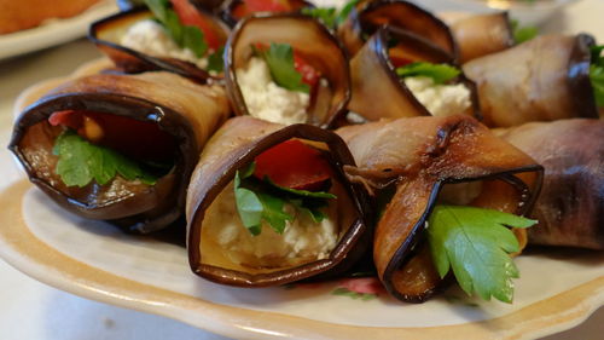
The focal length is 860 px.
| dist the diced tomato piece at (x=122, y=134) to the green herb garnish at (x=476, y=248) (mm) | 102 |
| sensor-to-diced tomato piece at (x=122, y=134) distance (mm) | 238 |
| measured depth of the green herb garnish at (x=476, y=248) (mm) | 199 |
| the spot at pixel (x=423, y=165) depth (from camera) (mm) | 212 |
